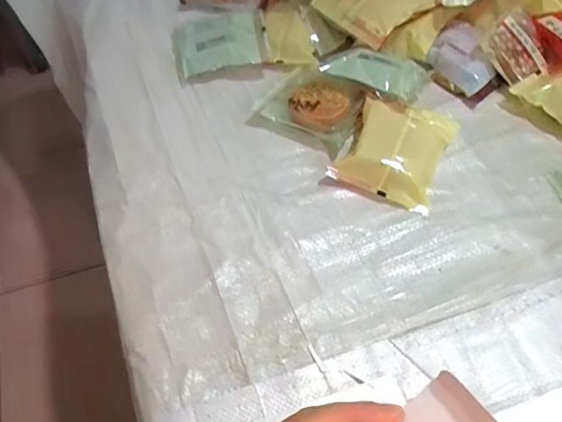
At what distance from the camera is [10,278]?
1426mm

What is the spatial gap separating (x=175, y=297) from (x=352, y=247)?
0.601ft

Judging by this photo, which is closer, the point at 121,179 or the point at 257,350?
the point at 257,350

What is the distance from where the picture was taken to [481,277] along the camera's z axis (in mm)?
482

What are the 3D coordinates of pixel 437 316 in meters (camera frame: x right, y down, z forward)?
(0.142, 0.096, 0.466)

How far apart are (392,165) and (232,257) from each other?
0.189 m

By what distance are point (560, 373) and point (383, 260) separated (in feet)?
0.563

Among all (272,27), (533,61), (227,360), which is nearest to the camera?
(227,360)

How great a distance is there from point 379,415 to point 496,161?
39.2 centimetres

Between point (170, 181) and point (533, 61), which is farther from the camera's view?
point (533, 61)

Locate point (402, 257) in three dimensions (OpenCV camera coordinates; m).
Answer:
(0.119, 0.046, 0.500)

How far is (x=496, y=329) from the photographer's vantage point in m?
0.461

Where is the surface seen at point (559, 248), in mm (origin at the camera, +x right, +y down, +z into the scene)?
(269, 36, 500)

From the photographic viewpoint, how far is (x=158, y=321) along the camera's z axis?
0.465 m

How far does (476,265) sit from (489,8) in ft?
1.142

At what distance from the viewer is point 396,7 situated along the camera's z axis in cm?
59.1

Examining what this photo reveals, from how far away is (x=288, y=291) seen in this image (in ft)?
1.596

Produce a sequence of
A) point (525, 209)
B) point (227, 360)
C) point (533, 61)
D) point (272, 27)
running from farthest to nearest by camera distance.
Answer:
point (272, 27) → point (533, 61) → point (525, 209) → point (227, 360)

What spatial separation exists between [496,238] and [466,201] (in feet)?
0.162

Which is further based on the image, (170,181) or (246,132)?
(246,132)

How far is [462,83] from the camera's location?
60.1cm

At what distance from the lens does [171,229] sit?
51.8cm

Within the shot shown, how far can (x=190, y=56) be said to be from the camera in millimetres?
629
